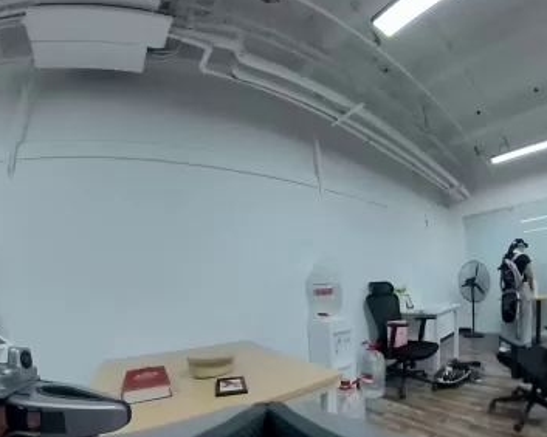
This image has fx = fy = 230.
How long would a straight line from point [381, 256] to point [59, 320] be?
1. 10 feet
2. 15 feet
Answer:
1. 10 feet
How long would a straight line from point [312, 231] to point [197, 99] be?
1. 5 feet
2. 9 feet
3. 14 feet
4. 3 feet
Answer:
1. 5 feet
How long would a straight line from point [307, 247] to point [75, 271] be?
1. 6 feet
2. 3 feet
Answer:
1. 6 feet
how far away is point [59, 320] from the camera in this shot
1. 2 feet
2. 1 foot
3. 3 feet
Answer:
3. 3 feet
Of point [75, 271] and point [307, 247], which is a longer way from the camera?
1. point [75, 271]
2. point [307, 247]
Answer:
2. point [307, 247]
